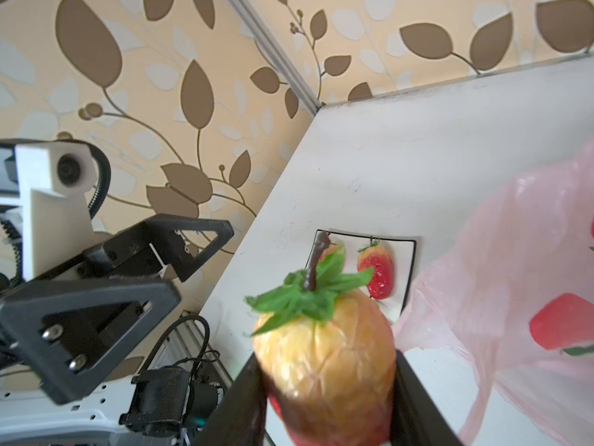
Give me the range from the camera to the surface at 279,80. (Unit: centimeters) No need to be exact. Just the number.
82
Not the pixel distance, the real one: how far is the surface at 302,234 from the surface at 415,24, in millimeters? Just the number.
472
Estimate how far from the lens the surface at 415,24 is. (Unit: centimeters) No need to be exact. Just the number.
48
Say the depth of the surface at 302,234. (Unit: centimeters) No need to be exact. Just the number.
59
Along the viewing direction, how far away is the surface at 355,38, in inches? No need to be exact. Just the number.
23
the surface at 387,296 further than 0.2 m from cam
Yes
